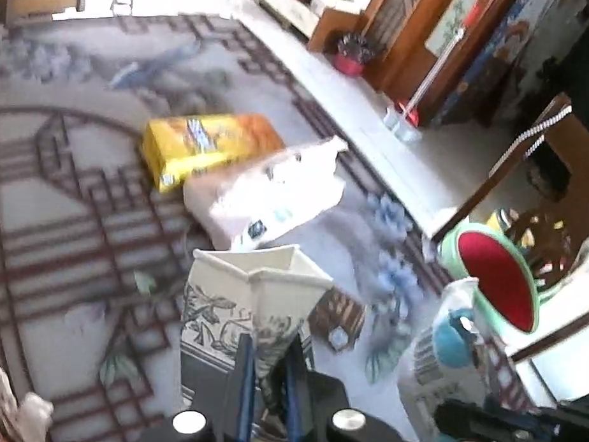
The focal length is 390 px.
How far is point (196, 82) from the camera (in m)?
0.471
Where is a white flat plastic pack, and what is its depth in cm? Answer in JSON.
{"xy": [268, 197], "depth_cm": 34.3}
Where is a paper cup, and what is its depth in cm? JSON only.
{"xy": [236, 305], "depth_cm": 11.6}
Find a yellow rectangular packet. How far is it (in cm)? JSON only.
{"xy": [205, 141], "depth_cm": 34.9}
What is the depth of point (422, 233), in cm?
45.0
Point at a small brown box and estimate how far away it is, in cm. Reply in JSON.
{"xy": [336, 317], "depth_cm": 31.6}
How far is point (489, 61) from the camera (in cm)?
217.7
